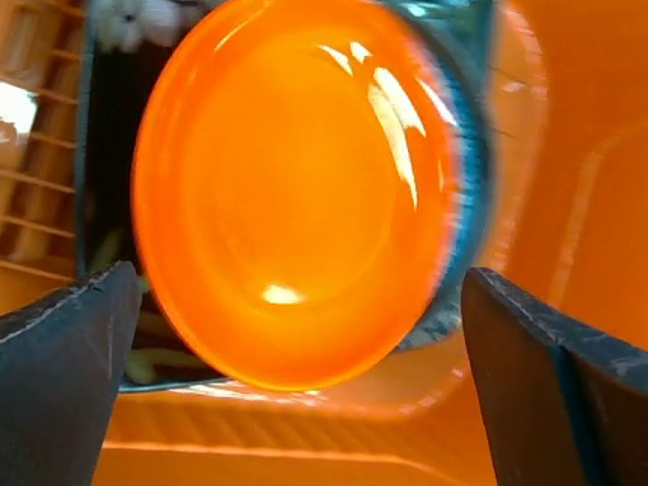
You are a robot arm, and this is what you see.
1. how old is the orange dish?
Can't tell the dish's age from a photo.
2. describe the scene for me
A shiny orange dish sits between two dark gripper fingers, on top of a dark item with a floral pattern and something bluish and clear. They're in or on a glossy orange plastic container, with a slatted section at the left. Bright light reflects off the dish.
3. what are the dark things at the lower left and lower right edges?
Those look like the gripper's own fingers.
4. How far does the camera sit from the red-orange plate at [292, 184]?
21.6 cm.
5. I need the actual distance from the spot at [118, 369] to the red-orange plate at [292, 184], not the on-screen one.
9.9 cm.
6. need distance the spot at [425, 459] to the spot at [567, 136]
19.2 cm.
